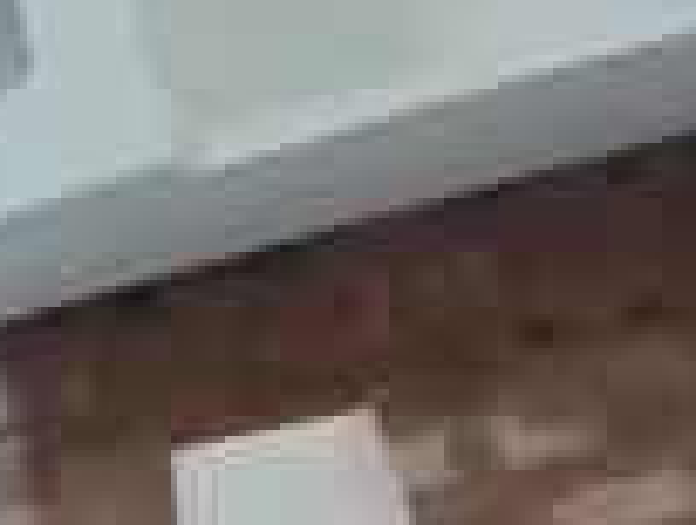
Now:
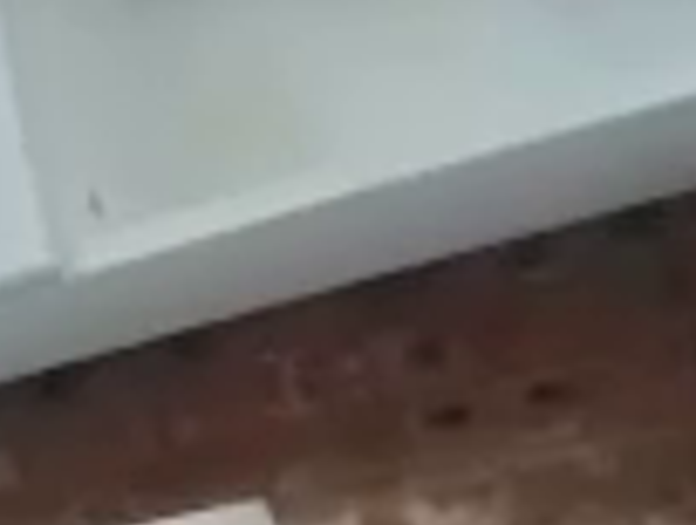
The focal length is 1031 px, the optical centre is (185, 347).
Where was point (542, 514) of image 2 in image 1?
[631, 433]
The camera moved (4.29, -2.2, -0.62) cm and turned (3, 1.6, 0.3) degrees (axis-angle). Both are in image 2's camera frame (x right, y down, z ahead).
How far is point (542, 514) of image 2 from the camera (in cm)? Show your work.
Match in image 1: (631, 433)
Lens distortion: too large to triangulate
Depth by eye ≈ 71.6 cm
